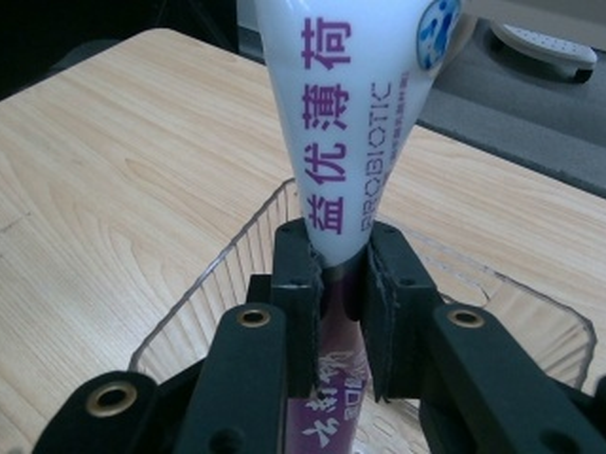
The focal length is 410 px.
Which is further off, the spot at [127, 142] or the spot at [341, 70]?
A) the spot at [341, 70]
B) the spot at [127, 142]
B

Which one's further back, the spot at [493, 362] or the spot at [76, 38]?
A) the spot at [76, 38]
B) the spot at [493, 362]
A

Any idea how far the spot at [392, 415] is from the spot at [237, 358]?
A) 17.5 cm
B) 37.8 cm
A

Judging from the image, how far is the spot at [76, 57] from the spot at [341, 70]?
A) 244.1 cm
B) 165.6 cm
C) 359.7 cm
B

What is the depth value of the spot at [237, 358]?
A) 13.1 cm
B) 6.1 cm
B

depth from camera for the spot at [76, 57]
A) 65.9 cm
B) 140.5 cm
B

